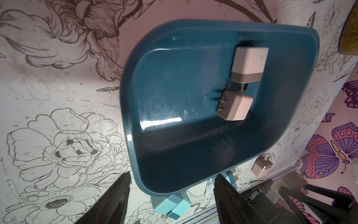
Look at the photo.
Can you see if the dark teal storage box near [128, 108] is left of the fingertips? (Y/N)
Y
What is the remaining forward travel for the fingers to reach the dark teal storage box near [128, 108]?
The axial distance from the jaws to the dark teal storage box near [128, 108] is 1.5 cm.
